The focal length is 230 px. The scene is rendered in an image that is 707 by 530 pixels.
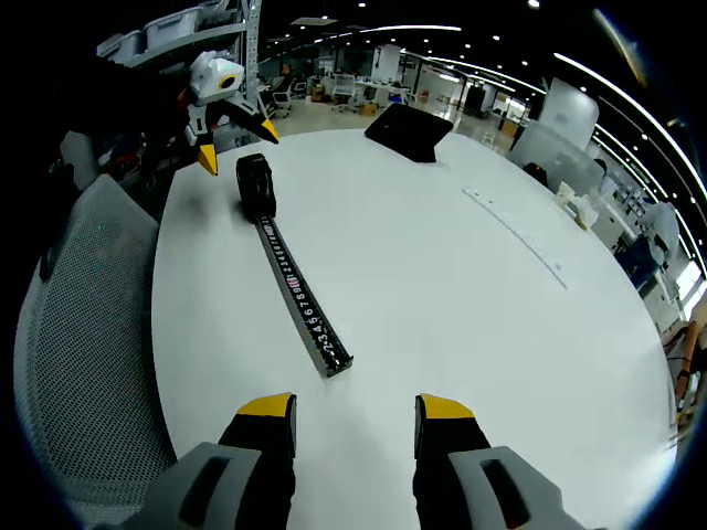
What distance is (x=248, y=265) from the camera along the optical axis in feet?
0.85

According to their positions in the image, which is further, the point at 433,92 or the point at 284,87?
the point at 433,92

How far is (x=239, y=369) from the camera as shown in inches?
7.22

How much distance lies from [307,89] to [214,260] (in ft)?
16.45

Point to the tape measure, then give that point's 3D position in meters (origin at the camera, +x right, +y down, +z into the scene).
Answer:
[255, 182], at (-0.136, -0.133, 0.278)

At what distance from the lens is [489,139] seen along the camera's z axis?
3.77 meters

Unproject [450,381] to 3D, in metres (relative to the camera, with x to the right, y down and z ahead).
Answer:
(0.090, 0.097, 0.196)

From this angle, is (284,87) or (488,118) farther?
(488,118)

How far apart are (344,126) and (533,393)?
11.686ft

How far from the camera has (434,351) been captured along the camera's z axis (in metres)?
0.21

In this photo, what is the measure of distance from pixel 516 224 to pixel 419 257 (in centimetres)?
28.7

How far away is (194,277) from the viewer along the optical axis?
240mm

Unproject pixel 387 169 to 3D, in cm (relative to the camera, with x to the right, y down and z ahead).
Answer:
(6.7, -23.7, 45.7)

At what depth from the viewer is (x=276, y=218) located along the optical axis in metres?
0.32

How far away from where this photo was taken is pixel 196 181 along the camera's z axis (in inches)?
15.49

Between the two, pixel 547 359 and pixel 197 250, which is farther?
pixel 197 250

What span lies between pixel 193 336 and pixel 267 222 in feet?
0.57

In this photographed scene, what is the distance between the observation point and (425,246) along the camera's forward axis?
1.018 feet
